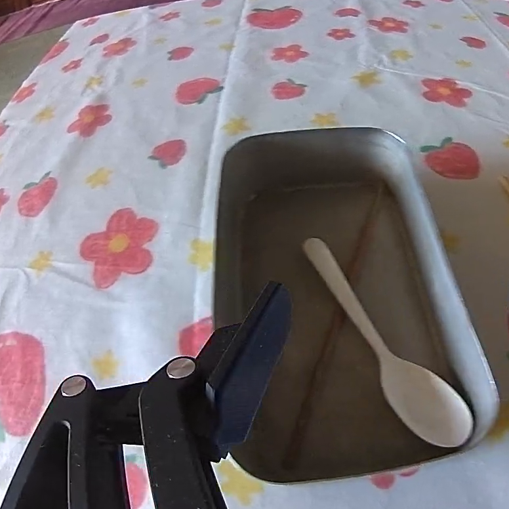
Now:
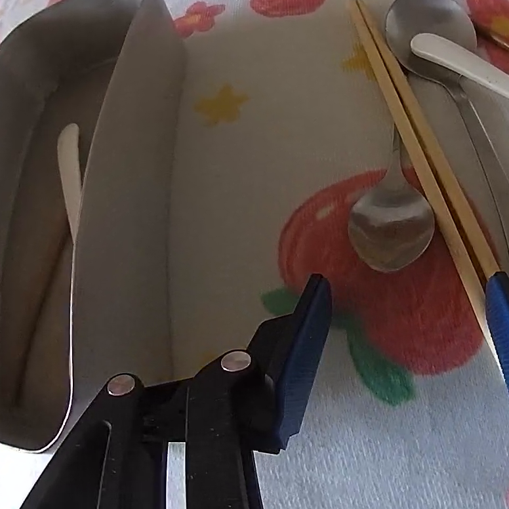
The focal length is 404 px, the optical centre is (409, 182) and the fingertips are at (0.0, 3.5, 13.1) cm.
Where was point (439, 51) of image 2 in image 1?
out of view
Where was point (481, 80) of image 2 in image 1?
out of view
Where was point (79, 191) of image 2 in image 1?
[352, 295]
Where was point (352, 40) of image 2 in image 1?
out of view
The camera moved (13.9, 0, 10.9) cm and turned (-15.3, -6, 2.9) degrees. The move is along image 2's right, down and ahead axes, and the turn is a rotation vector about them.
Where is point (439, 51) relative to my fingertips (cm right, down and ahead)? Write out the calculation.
Match in image 1: out of view, so can't triangulate
Depth ≈ 17.1 cm
Right of the camera ≈ 1.3 cm
Down from the camera ≈ -5.8 cm
From the fingertips = (right, down, depth) - fingertips = (1.3, -5.8, 17.1) - (0.0, 3.5, 13.1) = (1.3, -9.3, 4.0) cm
Is that point where the fingertips would close? no
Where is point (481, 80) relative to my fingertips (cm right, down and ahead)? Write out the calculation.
Match in image 1: out of view, so can't triangulate
Depth ≈ 16.8 cm
Right of the camera ≈ 3.1 cm
Down from the camera ≈ -4.4 cm
From the fingertips = (right, down, depth) - fingertips = (3.1, -4.4, 16.8) - (0.0, 3.5, 13.1) = (3.1, -7.9, 3.7) cm
Is that point where the fingertips would close? no
